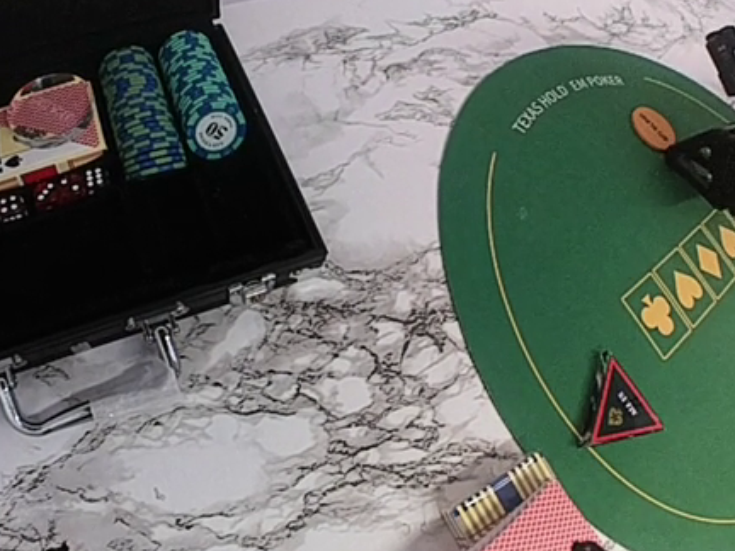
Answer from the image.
Q: So how far is the open black case at pixel (99,267) from the point at (232,325), in meters?
A: Approximately 0.086 meters.
Q: How far from the point at (666,283) is the point at (29,359), in meters?
A: Close to 0.438 meters.
Q: Report the depth value at the point at (256,488). Answer in meters.
A: Looks like 0.289 meters.
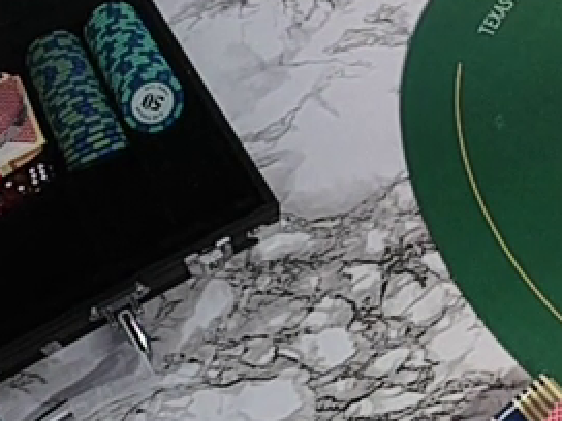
Q: So how far is the point at (360,69) from the point at (87,124), in meters?
A: Approximately 0.183 meters.
Q: How far from the point at (304,223) is the point at (387,256), in meters?
A: Close to 0.052 meters.
Q: Report the depth value at the point at (360,69). Answer in meters.
A: Looks like 0.460 meters.
